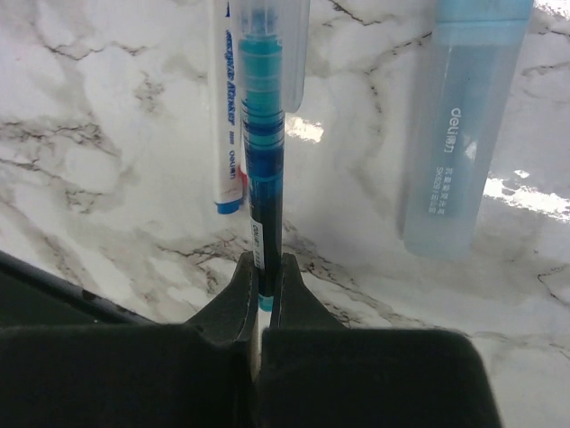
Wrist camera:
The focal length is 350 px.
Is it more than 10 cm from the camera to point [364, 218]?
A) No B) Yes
B) Yes
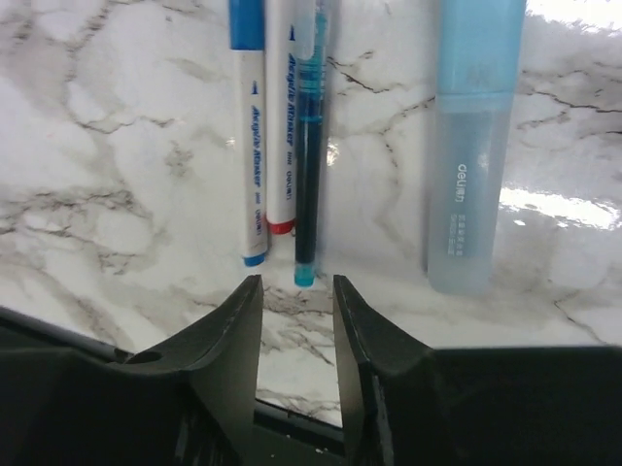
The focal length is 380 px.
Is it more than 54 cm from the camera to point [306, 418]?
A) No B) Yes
A) No
